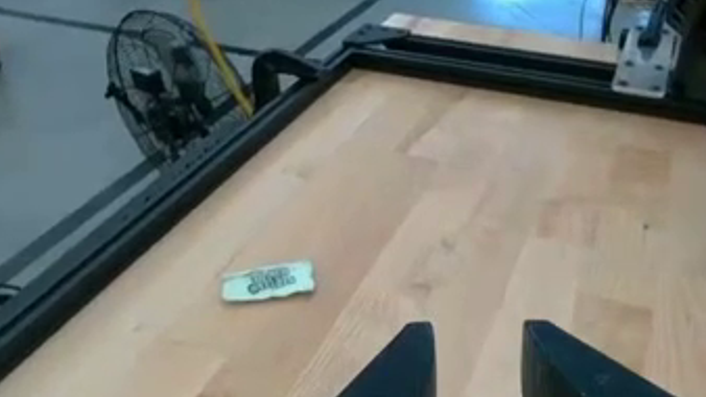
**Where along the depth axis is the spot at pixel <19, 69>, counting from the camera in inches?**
I'd estimate 120.7 inches.

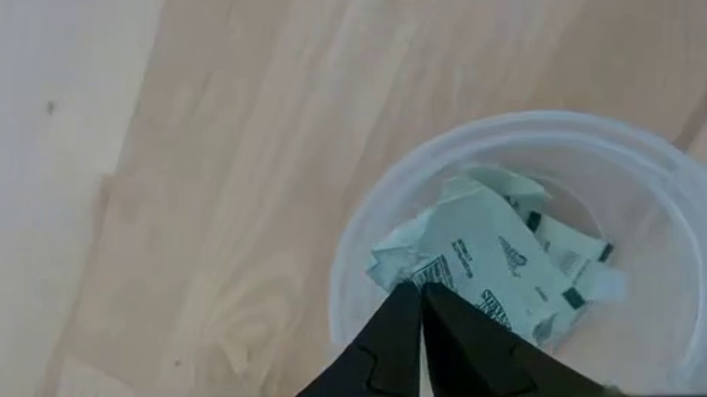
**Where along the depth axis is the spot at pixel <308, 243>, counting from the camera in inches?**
I'd estimate 7.1 inches.

